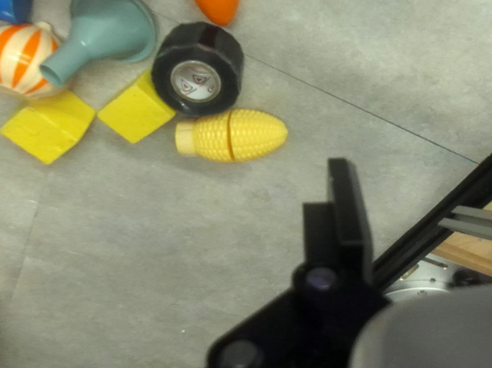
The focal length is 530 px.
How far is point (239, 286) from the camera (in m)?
0.543
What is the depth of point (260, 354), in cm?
9.5
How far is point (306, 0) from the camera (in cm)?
32.7
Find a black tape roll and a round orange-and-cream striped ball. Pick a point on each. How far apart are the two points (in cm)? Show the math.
Black tape roll: pixel (199, 57), depth ≈ 32.1 cm
Round orange-and-cream striped ball: pixel (15, 46), depth ≈ 30.9 cm
Difference across the image ≈ 10.5 cm
Depth difference = 32.1 - 30.9 = 1.2 cm
Distance = sqrt(difference across the image^2 + depth difference^2) = sqrt(10.5^2 + 1.2^2) = 10.6 cm
